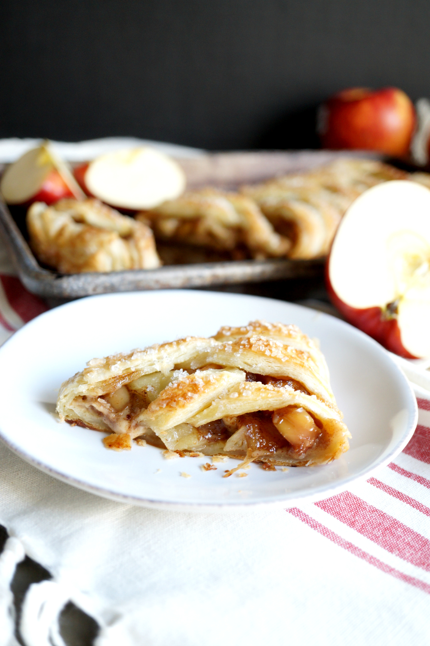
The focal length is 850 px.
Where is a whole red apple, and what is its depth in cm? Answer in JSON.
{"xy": [368, 120], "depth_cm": 70.1}
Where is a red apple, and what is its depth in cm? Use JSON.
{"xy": [133, 178], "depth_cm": 53.3}
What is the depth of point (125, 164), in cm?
54.3
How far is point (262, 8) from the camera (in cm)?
75.0
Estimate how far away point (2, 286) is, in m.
0.452
